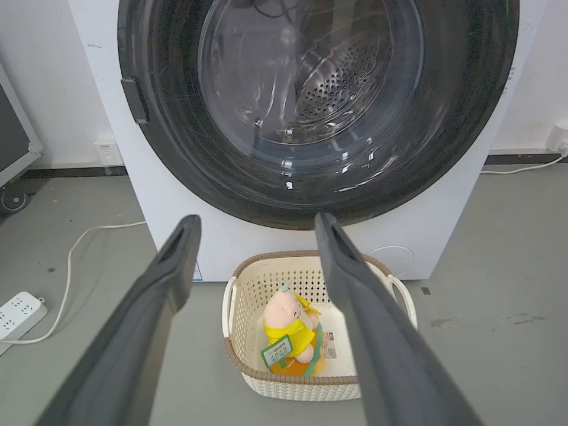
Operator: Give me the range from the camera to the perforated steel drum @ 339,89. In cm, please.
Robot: 45.5 centimeters.
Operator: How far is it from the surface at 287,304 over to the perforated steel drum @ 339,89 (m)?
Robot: They're about 0.361 meters apart.
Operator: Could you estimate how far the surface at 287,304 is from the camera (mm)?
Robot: About 489 millimeters.
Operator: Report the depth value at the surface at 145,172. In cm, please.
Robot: It's about 48.0 centimeters away.
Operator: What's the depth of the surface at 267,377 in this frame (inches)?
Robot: The camera is 15.9 inches from the surface at 267,377.
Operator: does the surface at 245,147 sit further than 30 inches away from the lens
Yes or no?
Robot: No
